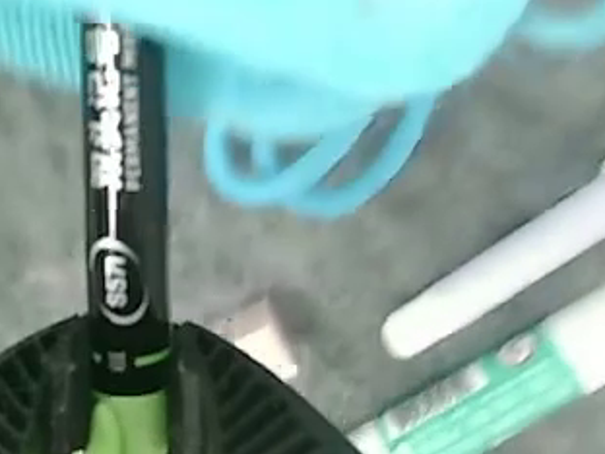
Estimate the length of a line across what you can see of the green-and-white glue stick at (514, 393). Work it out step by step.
Physical size ≈ 1.9 cm
Edges: (490, 351), (531, 423)
Size in pixels = √((531 - 490)² + (423 - 351)²) = 83 px
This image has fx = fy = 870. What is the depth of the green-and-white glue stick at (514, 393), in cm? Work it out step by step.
Depth = focal length · physical size / size in pixels = 870 · 1.9 / 83 = 19.9 cm
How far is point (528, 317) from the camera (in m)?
0.22
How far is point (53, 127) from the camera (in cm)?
20.1
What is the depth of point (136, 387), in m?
0.13
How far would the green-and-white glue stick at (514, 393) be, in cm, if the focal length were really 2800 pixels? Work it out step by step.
Depth = focal length · physical size / size in pixels = 2800 · 1.9 / 83 = 64.1 cm
